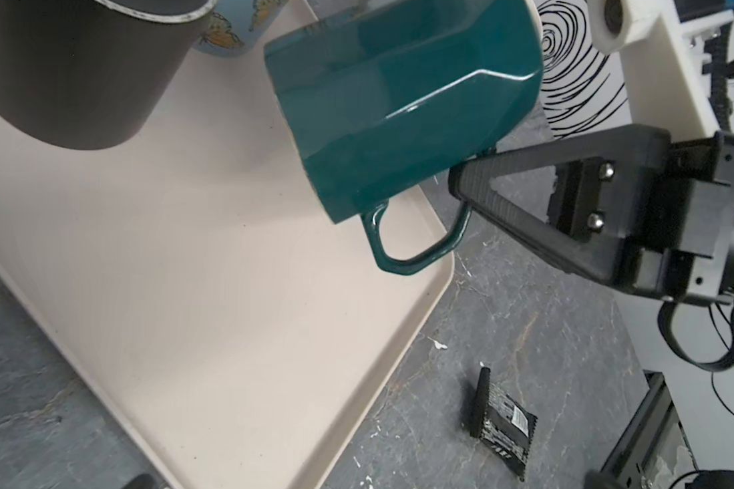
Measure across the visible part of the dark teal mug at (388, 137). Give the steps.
Physical size ≈ 10.3 cm
Opposite edges: (305, 170), (541, 79)
Size in pixels = √((541 − 305)² + (170 − 79)²) = 253 px
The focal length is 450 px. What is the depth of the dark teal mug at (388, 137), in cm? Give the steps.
Depth = focal length × physical size ÷ size in pixels = 450 × 10.3 ÷ 253 = 18.3 cm
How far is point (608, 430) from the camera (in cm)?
51.4
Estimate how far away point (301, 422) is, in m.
0.259
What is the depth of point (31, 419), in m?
0.182
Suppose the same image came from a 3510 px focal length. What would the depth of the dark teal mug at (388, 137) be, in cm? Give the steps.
Depth = focal length × physical size ÷ size in pixels = 3510 × 10.3 ÷ 253 = 142.9 cm
